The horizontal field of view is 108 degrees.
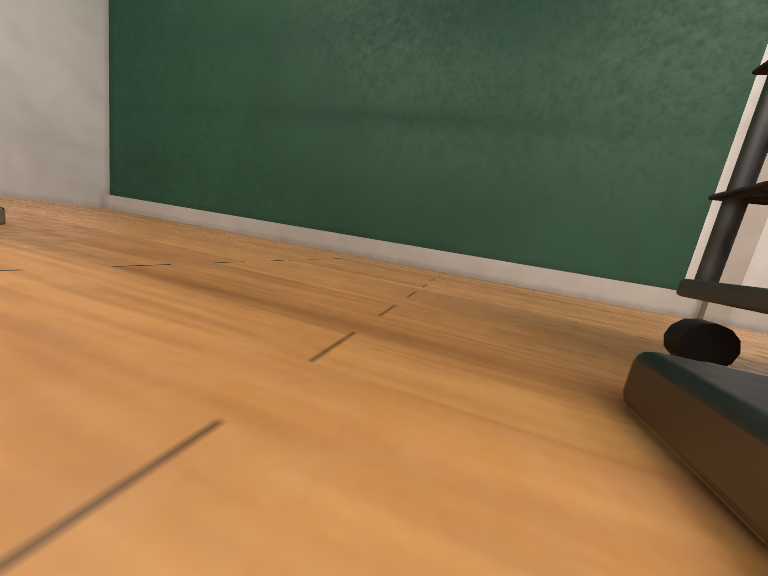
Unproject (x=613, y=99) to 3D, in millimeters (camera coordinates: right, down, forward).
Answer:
(1288, -1058, 1577)

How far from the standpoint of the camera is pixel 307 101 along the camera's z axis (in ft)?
6.987

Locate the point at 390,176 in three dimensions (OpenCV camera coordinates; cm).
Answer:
(4.6, -79.6, 200.6)

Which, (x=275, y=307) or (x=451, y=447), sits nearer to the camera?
(x=451, y=447)

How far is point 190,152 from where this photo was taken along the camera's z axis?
99.34 inches

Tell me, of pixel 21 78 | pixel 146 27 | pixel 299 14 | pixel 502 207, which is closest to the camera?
pixel 502 207

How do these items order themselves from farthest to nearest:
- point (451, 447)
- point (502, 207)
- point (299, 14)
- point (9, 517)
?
point (299, 14) → point (502, 207) → point (451, 447) → point (9, 517)

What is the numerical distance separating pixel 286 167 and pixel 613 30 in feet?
7.234

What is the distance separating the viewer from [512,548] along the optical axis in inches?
6.25

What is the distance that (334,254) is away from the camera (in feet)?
6.210

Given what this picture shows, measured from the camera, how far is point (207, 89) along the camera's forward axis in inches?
94.08

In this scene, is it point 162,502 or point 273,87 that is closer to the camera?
point 162,502

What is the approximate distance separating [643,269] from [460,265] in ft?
3.356

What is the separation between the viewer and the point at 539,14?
1.634 meters

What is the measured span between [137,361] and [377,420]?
24.5 cm

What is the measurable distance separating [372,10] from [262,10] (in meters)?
0.919

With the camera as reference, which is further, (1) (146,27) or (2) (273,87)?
(1) (146,27)

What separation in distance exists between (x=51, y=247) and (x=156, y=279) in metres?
0.406

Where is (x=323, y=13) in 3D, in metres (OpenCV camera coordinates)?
(-0.434, -1.968, 2.015)

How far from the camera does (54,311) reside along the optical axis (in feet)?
1.178

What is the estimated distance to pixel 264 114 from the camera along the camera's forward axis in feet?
7.392

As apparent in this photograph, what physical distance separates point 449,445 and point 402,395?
0.246 feet

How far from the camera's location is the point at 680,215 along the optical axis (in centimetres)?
154.8
